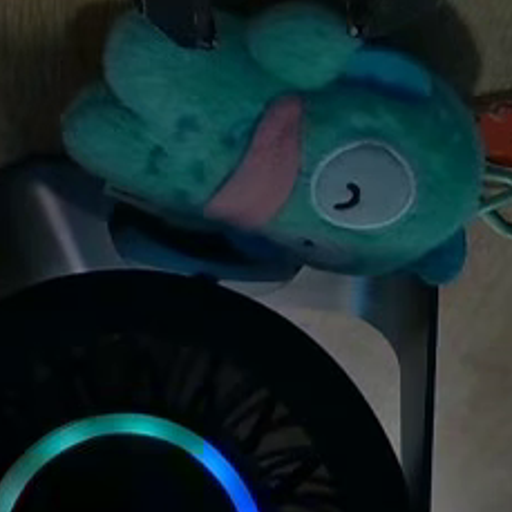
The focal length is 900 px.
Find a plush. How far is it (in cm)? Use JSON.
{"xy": [316, 144], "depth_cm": 19.8}
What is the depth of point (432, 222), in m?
0.211
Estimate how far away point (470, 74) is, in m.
0.221
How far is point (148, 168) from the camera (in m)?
0.217
